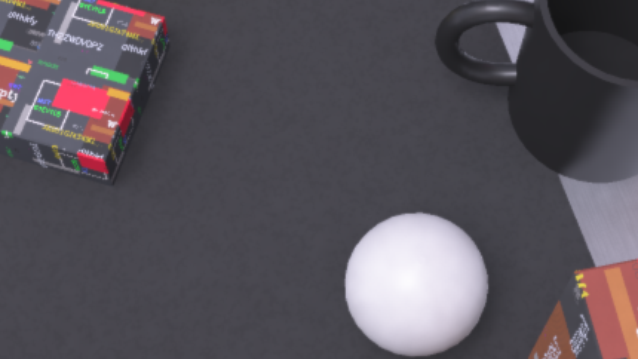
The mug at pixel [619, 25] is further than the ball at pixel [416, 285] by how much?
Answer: ~9.3 cm.
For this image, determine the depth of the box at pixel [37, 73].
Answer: ~58.0 cm.
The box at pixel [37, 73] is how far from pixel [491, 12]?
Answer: ~19.2 cm.
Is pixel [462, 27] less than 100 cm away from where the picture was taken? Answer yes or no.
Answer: Yes.
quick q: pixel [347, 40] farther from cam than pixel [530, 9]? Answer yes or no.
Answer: Yes.
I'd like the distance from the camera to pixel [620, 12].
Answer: ~59.9 cm.
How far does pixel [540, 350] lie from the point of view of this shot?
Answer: ~45.1 cm.
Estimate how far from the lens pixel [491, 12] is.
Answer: ~53.5 cm.
